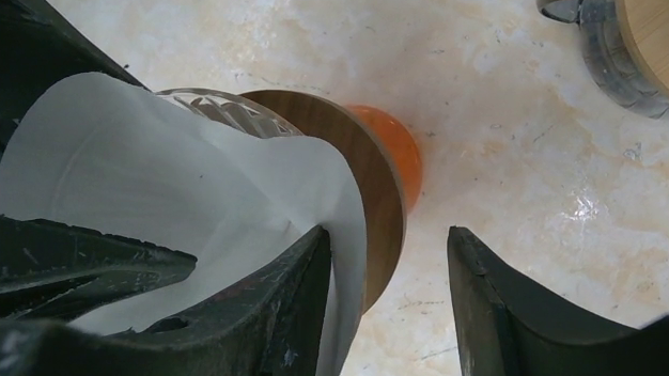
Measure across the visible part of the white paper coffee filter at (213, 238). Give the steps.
Real size ~ 10.0 cm
Edge pixels: (0, 166), (363, 289)
Size in the image = sqrt((363 - 0)**2 + (289 - 166)**2) = 383 px
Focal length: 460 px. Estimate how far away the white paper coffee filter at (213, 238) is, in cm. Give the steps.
Distance = focal length * real size / size in the image = 460 * 10.0 / 383 = 12.0 cm
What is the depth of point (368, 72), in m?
0.31
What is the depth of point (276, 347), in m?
0.08
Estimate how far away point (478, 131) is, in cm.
30.3
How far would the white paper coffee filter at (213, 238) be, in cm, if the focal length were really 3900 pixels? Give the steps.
Distance = focal length * real size / size in the image = 3900 * 10.0 / 383 = 101.8 cm
